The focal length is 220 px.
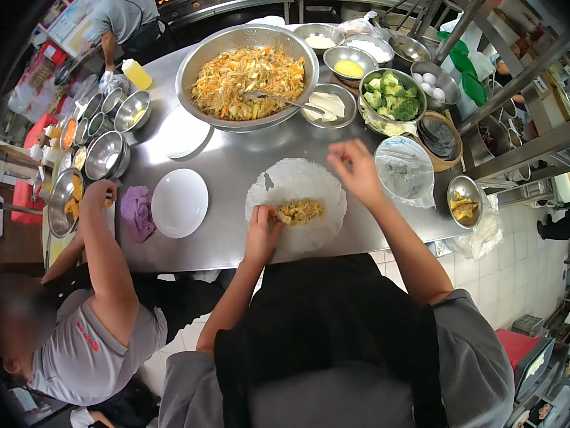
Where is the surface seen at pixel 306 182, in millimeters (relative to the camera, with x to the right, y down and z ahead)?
(53, -79, 545)

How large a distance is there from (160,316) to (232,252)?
14.50 inches

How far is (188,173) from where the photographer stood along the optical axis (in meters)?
0.548

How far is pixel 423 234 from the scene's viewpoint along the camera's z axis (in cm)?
51.7

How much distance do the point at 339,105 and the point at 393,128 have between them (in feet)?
0.490

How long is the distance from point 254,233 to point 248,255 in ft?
0.160

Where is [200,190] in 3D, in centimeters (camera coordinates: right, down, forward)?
(-21.9, -6.2, 54.0)

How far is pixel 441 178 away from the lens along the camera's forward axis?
0.528 meters

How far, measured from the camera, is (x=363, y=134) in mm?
602

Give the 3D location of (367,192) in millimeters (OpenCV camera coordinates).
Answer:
(145, -40, 371)

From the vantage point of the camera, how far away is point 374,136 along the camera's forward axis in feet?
1.973

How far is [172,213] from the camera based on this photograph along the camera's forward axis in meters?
0.539

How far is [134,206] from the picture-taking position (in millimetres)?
549

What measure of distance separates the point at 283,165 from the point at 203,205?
0.760ft

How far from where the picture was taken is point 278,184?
1.806 ft

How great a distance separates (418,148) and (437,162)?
71 millimetres

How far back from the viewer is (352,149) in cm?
37.4

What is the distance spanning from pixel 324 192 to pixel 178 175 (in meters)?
0.397
